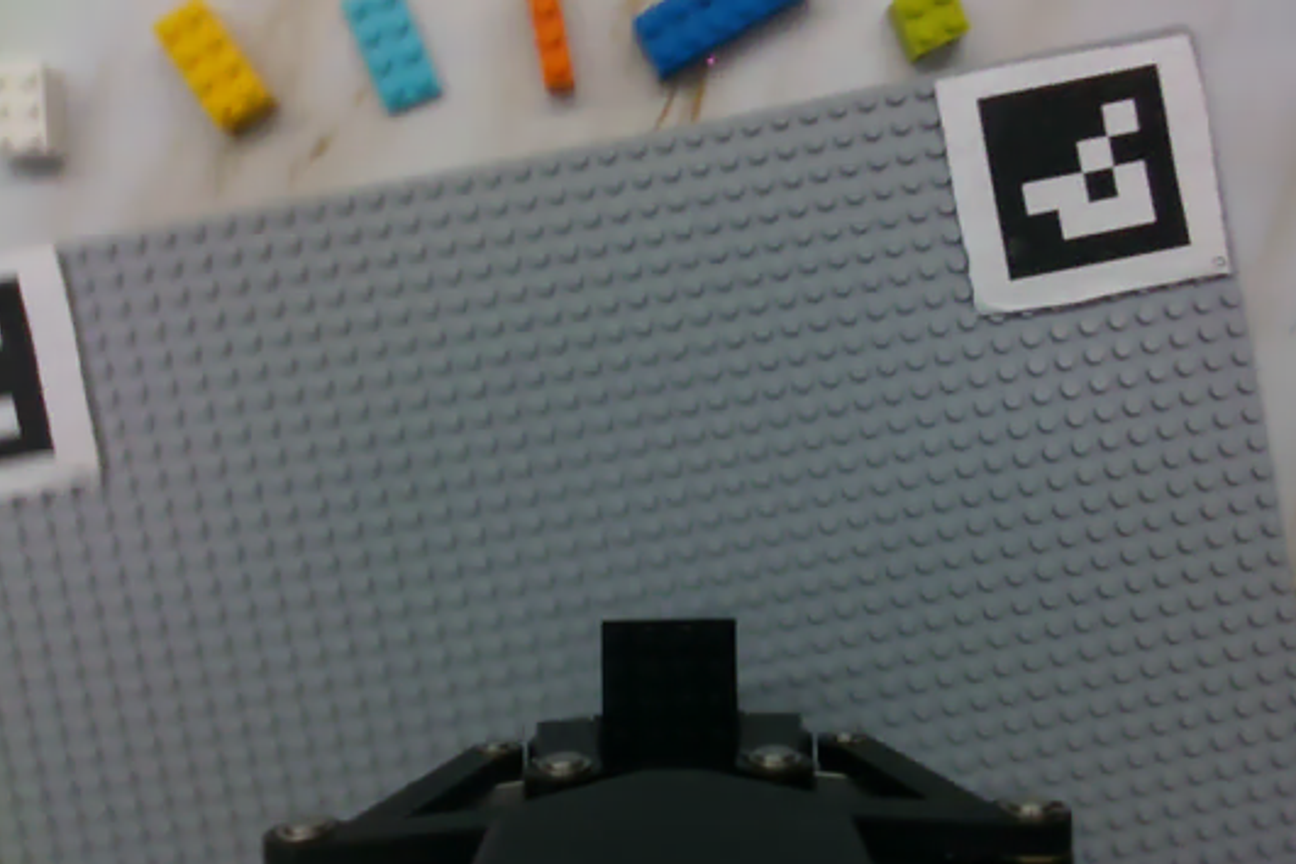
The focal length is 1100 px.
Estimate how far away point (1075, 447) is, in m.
0.305
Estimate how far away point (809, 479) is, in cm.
30.4
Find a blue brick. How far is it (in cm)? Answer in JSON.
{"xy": [406, 84], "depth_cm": 29.6}
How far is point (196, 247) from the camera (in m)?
0.298
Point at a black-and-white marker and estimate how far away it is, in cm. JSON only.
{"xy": [1080, 135], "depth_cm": 30.1}
